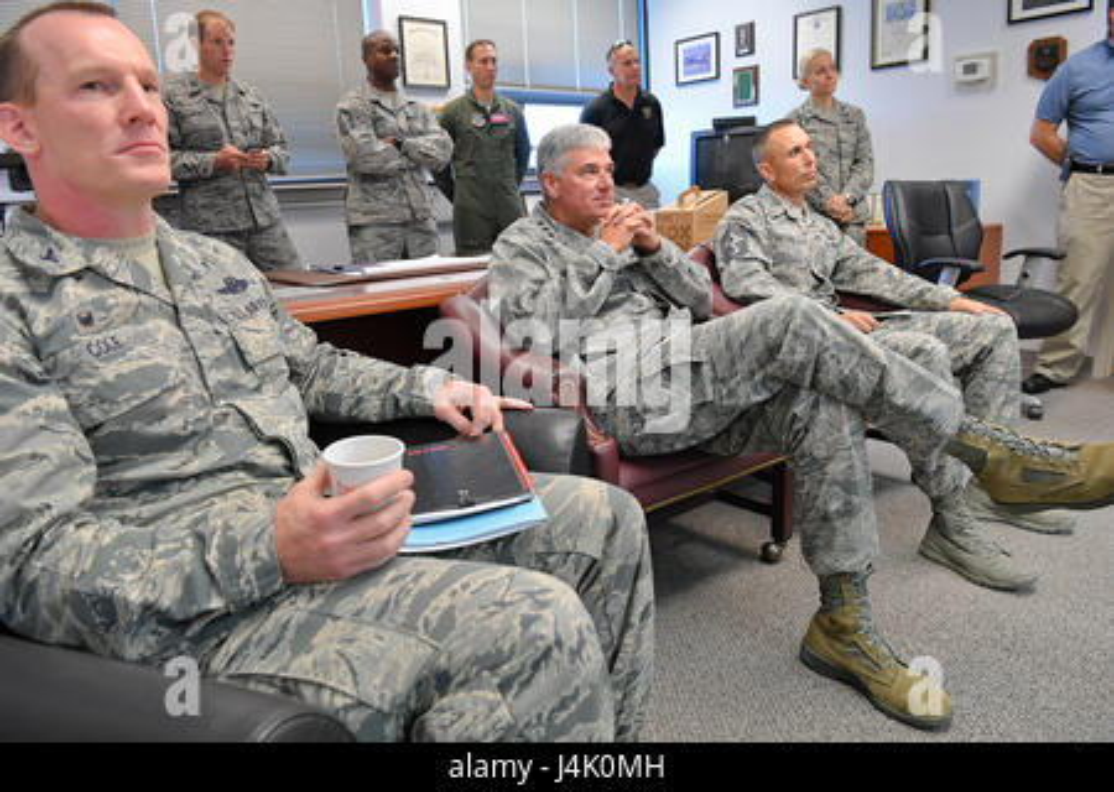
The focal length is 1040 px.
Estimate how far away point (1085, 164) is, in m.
3.639
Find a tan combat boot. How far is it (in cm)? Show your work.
Pixel: (867, 657)
Edge pixels: (820, 580), (934, 728)
Apparent size = sqrt((934 - 820)**2 + (728 - 580)**2) = 187 px
True size ~ 33.5 cm
Distance = focal length * true size / apparent size = 1040 * 33.5 / 187 = 186.3 cm
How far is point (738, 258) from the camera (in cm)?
252.5
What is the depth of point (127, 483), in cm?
140.9
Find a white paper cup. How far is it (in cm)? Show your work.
Pixel: (362, 461)
Edge pixels: (330, 473), (404, 444)
Apparent size = sqrt((404 - 330)**2 + (473 - 444)**2) = 79 px
True size ~ 9.8 cm
Distance = focal length * true size / apparent size = 1040 * 9.8 / 79 = 129.0 cm
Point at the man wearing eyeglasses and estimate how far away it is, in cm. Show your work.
Pixel: (630, 124)
Edge pixels: (617, 43), (644, 206)
Apparent size = sqrt((644 - 617)**2 + (206 - 43)**2) = 165 px
True size ~ 72.7 cm
Distance = focal length * true size / apparent size = 1040 * 72.7 / 165 = 458.2 cm
